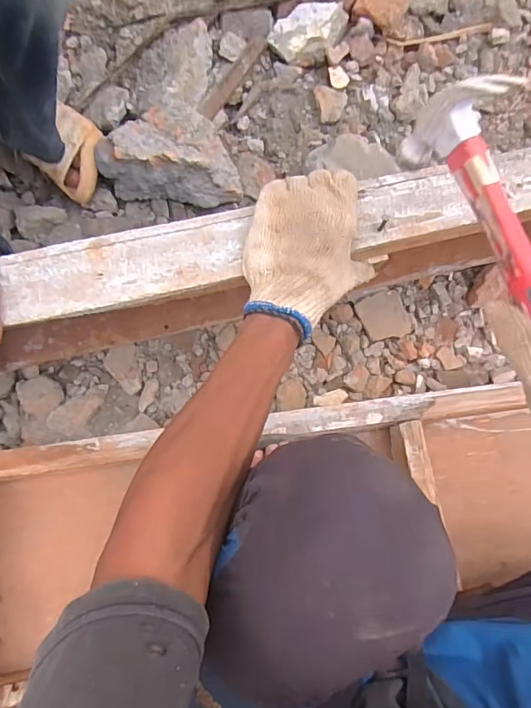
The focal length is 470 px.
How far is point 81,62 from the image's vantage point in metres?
0.815

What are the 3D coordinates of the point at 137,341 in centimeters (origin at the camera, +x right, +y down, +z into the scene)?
(-19.8, -2.0, 72.7)

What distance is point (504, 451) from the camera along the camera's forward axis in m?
0.707

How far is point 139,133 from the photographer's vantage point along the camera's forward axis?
2.339ft

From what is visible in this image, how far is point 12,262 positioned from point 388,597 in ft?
1.270

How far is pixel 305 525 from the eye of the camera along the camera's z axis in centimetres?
23.0

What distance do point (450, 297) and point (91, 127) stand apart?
0.651 metres

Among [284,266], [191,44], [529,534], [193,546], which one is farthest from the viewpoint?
[191,44]

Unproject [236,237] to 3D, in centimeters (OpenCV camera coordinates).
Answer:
(-2.7, -10.7, 43.0)

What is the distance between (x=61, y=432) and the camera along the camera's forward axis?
0.695 m

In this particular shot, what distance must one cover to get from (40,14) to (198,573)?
0.500 m

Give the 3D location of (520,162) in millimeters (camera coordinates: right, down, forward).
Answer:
(251, -188, 460)

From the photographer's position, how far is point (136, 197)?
776 mm

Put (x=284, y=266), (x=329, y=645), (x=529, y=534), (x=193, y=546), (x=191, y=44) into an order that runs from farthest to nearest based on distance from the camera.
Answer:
(x=191, y=44) > (x=529, y=534) > (x=284, y=266) > (x=193, y=546) > (x=329, y=645)

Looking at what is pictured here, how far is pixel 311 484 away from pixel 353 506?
25mm

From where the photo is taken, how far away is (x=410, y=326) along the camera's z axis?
0.795 metres

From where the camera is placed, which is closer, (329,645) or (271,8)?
(329,645)

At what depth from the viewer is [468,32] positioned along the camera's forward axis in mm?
856

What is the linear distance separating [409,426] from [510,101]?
640 mm

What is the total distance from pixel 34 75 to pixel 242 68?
423mm

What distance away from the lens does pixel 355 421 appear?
0.666m

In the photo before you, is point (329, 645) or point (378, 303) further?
point (378, 303)
